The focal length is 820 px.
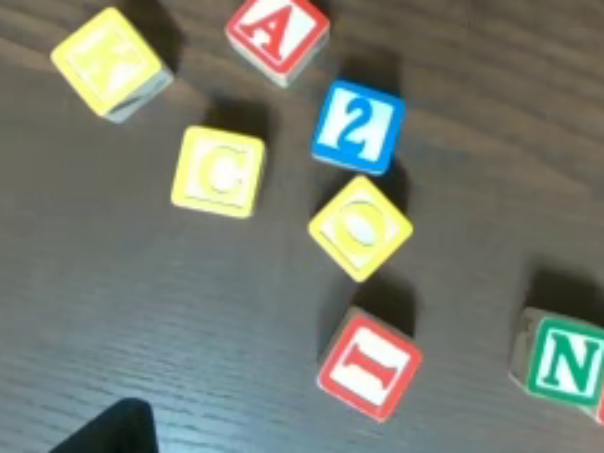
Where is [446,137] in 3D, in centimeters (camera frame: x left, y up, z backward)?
(-6.1, 3.7, -33.6)

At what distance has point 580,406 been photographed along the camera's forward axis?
30.9 cm

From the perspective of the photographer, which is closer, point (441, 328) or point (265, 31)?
point (265, 31)

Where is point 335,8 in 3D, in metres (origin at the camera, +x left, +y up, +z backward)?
(-0.015, 0.091, -0.336)

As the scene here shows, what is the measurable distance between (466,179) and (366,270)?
6.4cm

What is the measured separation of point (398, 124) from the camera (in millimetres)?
306

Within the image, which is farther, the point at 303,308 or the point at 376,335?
the point at 303,308

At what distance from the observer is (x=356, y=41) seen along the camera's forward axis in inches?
13.23

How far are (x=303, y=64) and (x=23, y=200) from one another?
0.12 meters

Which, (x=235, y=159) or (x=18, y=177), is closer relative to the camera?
(x=235, y=159)

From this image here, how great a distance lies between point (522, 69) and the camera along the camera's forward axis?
0.34 metres

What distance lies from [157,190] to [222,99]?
0.148 feet

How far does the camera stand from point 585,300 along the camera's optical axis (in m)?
0.34

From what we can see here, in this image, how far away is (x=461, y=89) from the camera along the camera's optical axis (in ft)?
1.10

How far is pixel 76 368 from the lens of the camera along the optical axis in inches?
13.45

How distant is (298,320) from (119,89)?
115 millimetres

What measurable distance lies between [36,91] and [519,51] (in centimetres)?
19.9

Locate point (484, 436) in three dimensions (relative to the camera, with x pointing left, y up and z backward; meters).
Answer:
(-0.076, -0.086, -0.339)

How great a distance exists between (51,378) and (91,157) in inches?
3.51

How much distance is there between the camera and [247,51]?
0.31 meters

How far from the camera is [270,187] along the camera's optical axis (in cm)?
33.8
